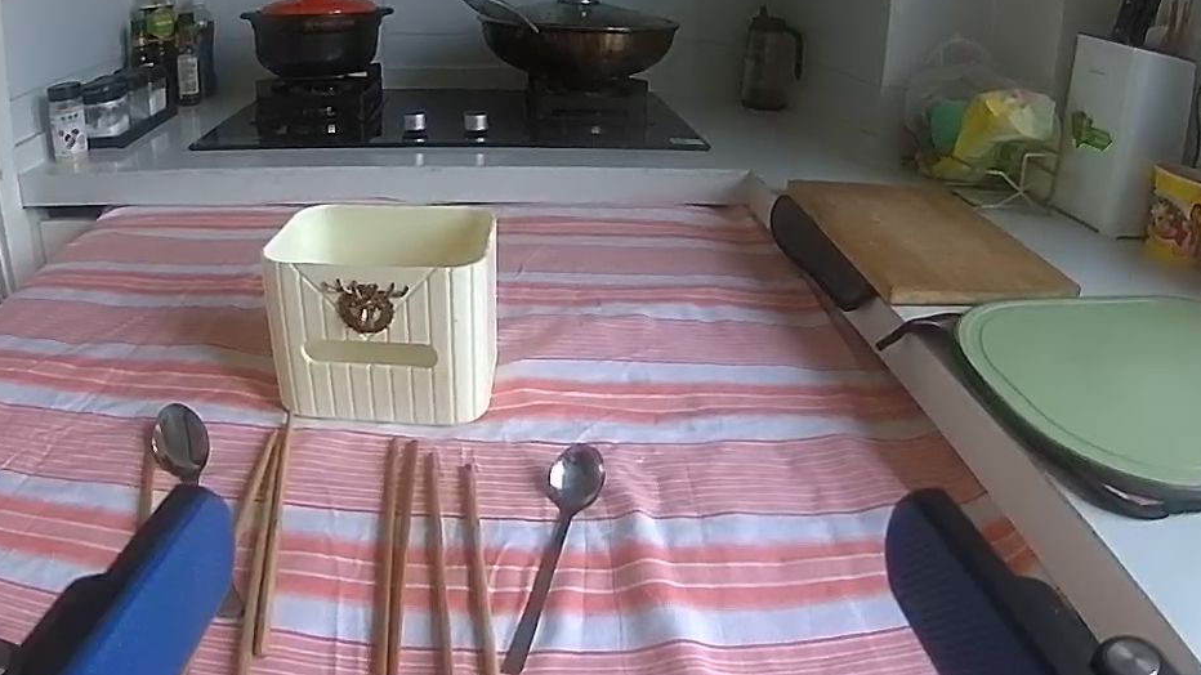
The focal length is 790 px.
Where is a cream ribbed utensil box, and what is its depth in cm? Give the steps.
Position in the image: (380, 303)
Edges: (268, 314), (495, 314)
Size in pixels = 495 - 268 = 227 px
Actual size ≈ 16.0 cm
Distance = focal length * actual size / size in pixels = 790 * 16.0 / 227 = 55.7 cm
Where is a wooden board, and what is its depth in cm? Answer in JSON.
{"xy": [918, 245], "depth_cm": 71.9}
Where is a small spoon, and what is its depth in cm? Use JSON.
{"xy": [581, 472], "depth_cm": 49.1}
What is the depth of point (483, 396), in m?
0.57
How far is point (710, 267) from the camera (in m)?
0.85
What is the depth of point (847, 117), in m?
1.20
